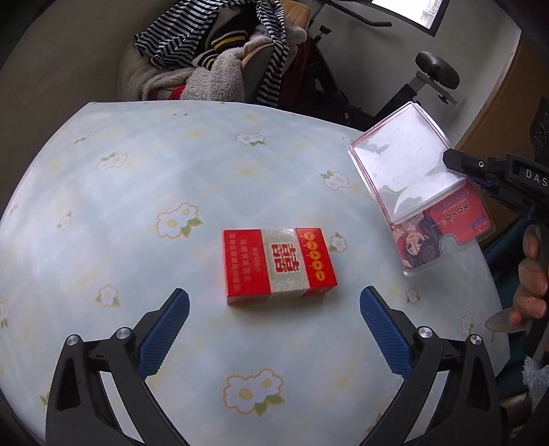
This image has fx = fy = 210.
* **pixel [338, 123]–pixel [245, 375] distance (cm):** 83
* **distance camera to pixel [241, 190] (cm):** 22
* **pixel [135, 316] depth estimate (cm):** 13
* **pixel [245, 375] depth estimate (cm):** 13
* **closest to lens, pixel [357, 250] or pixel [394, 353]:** pixel [394, 353]
